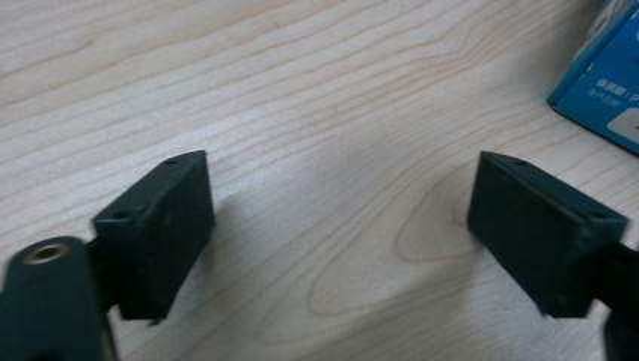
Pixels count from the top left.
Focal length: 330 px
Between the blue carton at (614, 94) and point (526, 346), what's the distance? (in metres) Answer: ~0.082 m
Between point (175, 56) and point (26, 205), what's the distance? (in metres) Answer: ~0.072 m
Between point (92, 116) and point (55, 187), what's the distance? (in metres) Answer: ~0.028 m
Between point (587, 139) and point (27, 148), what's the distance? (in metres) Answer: ~0.194 m
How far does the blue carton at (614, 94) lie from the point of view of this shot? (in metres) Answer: ~0.102 m
